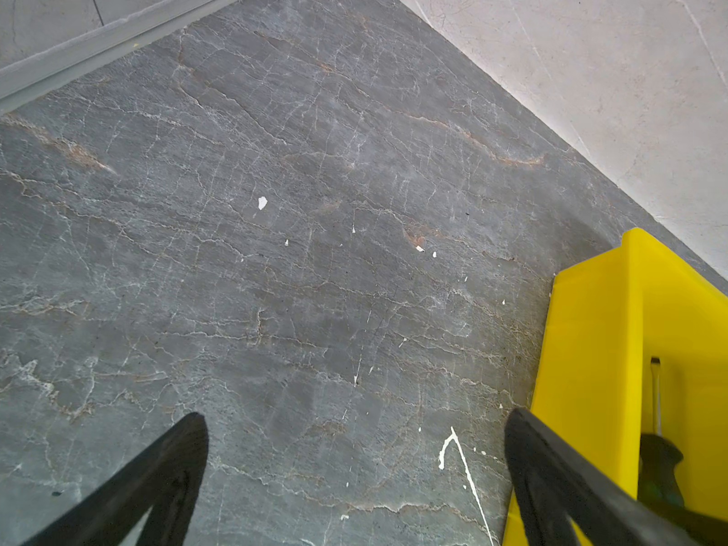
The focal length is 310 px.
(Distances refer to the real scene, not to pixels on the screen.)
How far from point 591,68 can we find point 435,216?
0.936 ft

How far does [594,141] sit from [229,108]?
0.452m

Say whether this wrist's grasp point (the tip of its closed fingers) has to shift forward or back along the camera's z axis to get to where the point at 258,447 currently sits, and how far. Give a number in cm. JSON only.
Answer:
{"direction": "forward", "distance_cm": 8.0}

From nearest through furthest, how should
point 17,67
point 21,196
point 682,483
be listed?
point 21,196, point 17,67, point 682,483

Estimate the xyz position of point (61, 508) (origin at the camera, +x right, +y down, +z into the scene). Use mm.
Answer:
(-139, 101, 142)

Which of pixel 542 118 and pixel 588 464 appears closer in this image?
pixel 588 464

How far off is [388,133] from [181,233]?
199mm

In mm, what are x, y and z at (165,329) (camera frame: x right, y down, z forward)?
(-116, 30, 178)

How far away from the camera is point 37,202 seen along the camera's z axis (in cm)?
17.5

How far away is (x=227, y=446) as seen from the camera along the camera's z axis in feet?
0.561

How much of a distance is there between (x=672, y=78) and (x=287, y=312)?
468 mm

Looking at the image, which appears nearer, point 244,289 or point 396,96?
point 244,289

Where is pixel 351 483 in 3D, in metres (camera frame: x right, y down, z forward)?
(-0.007, 0.116, 0.187)

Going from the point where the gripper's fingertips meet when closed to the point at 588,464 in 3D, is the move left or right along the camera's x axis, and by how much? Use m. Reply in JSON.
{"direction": "right", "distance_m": 0.053}

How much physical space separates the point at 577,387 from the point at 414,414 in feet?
0.368

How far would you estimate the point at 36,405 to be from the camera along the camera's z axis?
15.0 cm

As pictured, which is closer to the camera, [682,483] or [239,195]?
[239,195]

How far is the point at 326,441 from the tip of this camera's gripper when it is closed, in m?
0.106

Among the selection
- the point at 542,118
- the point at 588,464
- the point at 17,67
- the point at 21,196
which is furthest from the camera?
the point at 542,118

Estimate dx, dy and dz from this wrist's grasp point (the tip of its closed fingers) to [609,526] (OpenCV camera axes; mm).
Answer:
(49, -2, -36)

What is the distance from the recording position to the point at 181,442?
0.085m

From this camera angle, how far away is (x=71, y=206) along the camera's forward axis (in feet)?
0.592

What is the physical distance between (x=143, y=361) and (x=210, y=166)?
0.424 ft

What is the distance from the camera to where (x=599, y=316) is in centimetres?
22.9

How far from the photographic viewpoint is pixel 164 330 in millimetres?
178

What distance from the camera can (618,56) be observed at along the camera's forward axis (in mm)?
341

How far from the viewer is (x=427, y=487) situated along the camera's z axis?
0.201 meters
